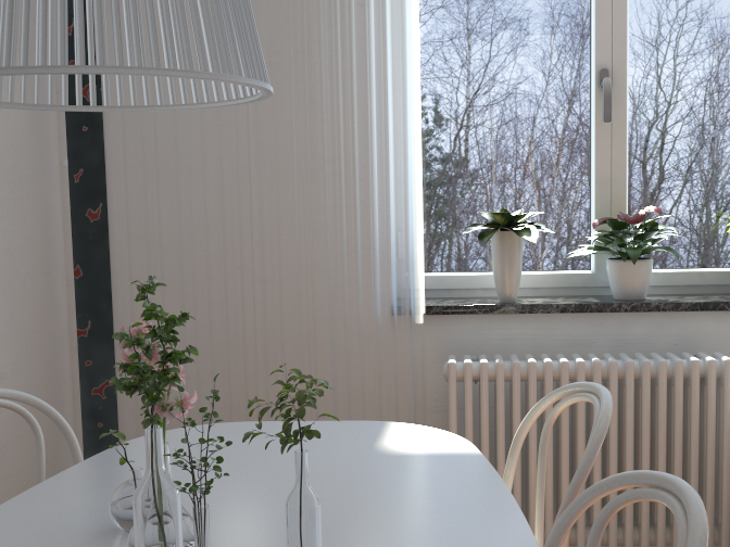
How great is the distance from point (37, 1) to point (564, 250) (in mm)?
2666

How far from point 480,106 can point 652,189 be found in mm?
663

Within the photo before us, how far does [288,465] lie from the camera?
6.09ft

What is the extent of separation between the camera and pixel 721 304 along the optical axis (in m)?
3.07

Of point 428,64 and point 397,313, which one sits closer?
point 397,313

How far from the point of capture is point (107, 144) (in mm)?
3137

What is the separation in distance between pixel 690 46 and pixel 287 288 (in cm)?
160

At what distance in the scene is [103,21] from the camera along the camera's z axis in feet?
3.11

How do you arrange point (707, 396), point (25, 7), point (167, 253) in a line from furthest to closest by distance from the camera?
point (167, 253), point (707, 396), point (25, 7)

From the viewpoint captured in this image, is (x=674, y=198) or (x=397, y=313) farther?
(x=674, y=198)

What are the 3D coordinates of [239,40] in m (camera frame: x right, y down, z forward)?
(-0.10, -0.19, 0.78)

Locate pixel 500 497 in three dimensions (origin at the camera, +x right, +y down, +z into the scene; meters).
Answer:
(0.23, 0.38, 1.62)

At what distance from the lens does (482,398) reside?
2962 mm

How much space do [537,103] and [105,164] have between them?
4.83 ft

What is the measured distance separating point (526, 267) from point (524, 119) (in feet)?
1.69

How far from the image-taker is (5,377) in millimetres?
2809

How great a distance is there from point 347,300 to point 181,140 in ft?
2.42

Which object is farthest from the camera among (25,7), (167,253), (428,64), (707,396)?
(428,64)

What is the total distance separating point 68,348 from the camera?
328 centimetres

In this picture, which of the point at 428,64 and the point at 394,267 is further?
the point at 428,64

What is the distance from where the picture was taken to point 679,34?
10.8ft

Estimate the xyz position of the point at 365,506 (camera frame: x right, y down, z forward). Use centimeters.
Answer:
(0, 39, 159)

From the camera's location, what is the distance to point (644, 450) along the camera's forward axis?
293 centimetres
